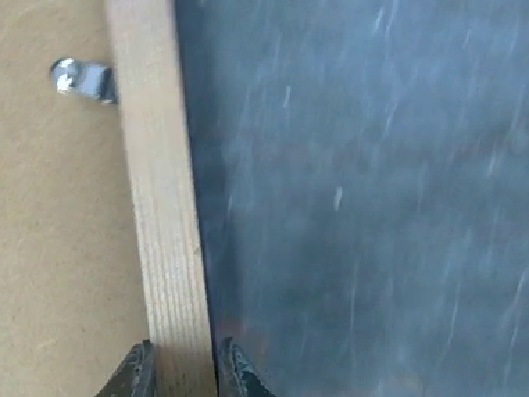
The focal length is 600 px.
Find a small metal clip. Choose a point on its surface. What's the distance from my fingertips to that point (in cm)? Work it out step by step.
Where the fingertips would meet: at (189, 357), depth ~ 15.0 cm
Small metal clip: at (82, 78), depth ~ 15.2 cm
Forward = object depth - fingertip depth = 15.2 - 15.0 = 0.2 cm
Right of the fingertips ~ -2.7 cm
Down from the fingertips ~ -7.0 cm
Distance = sqrt(forward**2 + right**2 + down**2) = sqrt(0.2**2 + (-2.7)**2 + (-7.0)**2) = 7.5 cm
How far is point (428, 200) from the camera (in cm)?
15.2
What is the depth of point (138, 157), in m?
0.15
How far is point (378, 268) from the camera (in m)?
0.15
